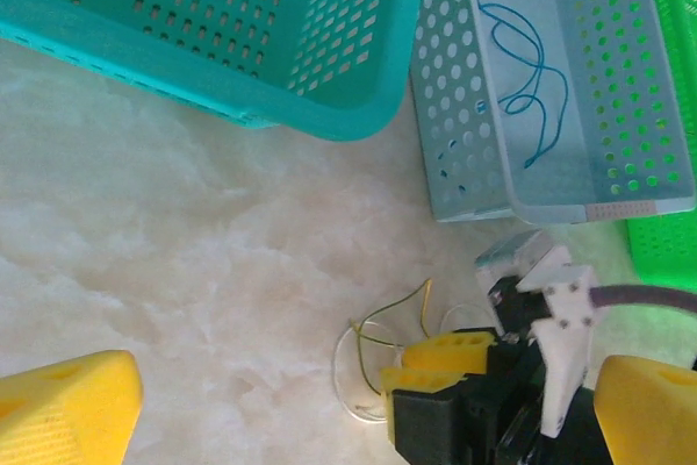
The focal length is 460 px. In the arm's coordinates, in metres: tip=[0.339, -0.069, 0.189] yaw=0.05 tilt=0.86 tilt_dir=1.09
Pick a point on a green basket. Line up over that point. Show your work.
Green basket: at (688, 251)
Going straight down, the gripper lands at: (199, 346)
Gap right in the image ≈ 0.362 m
Gap up in the image ≈ 0.070 m
Image right, in the arm's axes = (cos(yaw), sin(yaw)) = (cos(0.05), sin(0.05)) = (0.999, 0.050)
Image up, in the arm's axes = (-sin(yaw), cos(yaw)) = (-0.050, 0.999)
Move = gap right × image right + gap up × image up = 0.362 × (0.999, 0.050) + 0.070 × (-0.050, 0.999) = (0.358, 0.088) m
Goal = tip + move = (0.339, -0.069) + (0.358, 0.088) = (0.697, 0.019) m
Length of the move = √(0.358² + 0.088²) = 0.369 m
Lined up already (within 0.02 m)? 0.369 ≥ 0.02, so no
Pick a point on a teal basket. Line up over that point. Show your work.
Teal basket: at (297, 42)
Going straight down, the gripper lands at: (199, 346)
Gap right in the image ≈ 0.037 m
Gap up in the image ≈ 0.179 m
Image right, in the arm's axes = (cos(yaw), sin(yaw)) = (cos(0.05), sin(0.05)) = (0.999, 0.050)
Image up, in the arm's axes = (-sin(yaw), cos(yaw)) = (-0.050, 0.999)
Move = gap right × image right + gap up × image up = 0.037 × (0.999, 0.050) + 0.179 × (-0.050, 0.999) = (0.028, 0.181) m
Goal = tip + move = (0.339, -0.069) + (0.028, 0.181) = (0.367, 0.112) m
Length of the move = √(0.028² + 0.181²) = 0.183 m
Lined up already (within 0.02 m)? 0.183 ≥ 0.02, so no
